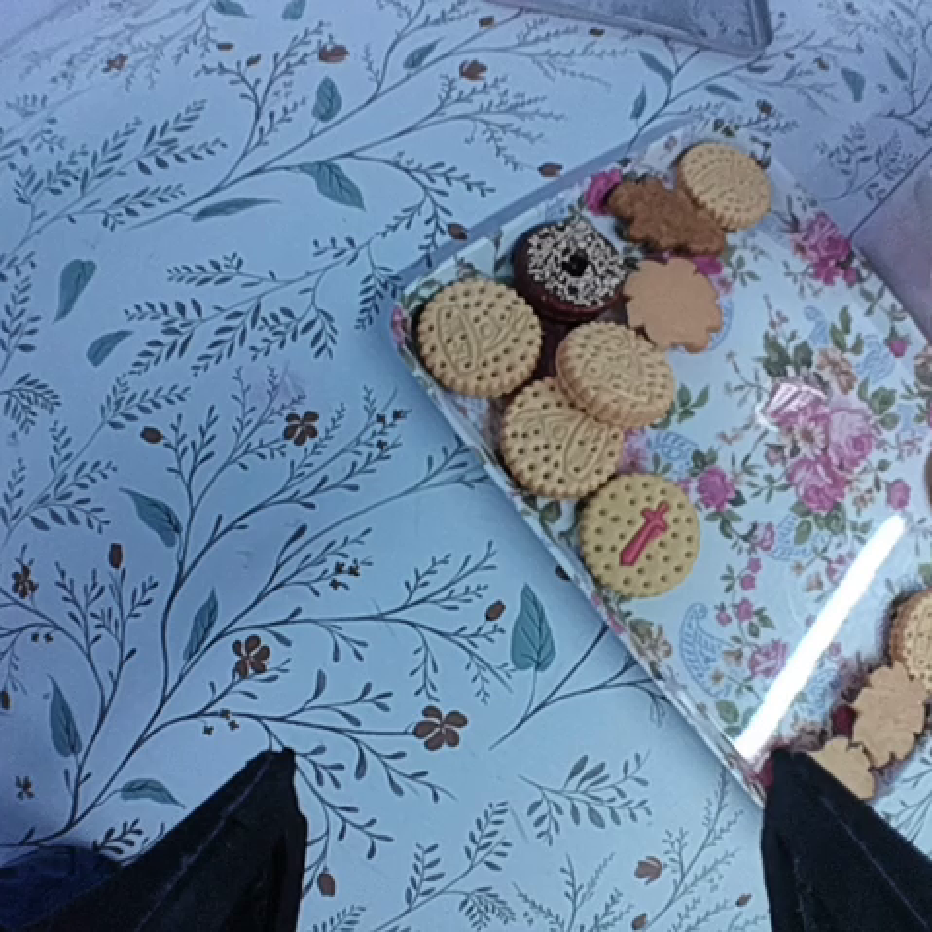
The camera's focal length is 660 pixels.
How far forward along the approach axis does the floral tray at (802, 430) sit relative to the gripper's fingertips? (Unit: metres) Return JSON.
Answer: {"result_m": 0.194}
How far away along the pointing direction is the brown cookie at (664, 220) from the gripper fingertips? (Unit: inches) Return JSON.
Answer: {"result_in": 9.2}
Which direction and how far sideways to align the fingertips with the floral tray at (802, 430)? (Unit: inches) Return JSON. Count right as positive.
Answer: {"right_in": 4.7}
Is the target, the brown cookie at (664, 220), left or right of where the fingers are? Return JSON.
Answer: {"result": "right"}
